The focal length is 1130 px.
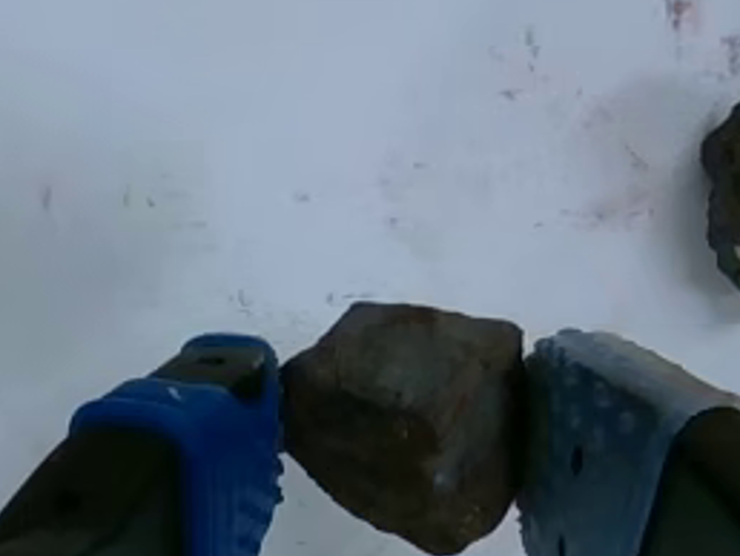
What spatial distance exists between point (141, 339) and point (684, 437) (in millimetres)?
71

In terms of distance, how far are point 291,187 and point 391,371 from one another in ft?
0.096

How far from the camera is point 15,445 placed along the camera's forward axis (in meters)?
0.148

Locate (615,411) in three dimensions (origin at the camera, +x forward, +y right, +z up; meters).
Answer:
(0.120, 0.026, -0.014)

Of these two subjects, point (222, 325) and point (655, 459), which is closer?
point (655, 459)

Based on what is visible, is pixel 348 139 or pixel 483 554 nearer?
pixel 348 139

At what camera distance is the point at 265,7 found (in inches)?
5.43

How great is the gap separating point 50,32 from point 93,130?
0.040 feet

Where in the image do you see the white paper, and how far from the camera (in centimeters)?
(98, 58), 13.6 centimeters

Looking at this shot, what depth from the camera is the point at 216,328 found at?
0.148 m

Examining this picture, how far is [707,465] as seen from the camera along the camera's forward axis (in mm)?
107

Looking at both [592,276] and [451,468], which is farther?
[592,276]

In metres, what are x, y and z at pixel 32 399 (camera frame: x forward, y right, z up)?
(0.146, -0.045, -0.016)

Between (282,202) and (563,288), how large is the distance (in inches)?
1.60

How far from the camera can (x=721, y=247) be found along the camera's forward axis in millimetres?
151

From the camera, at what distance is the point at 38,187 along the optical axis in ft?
0.454

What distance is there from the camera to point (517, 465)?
142 millimetres

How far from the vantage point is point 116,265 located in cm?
14.3
